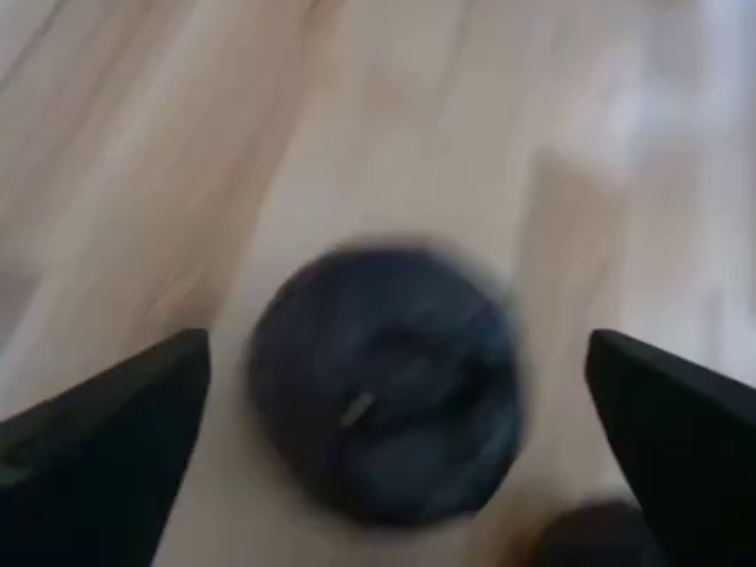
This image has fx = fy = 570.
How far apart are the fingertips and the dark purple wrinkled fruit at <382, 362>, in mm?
around 6 mm

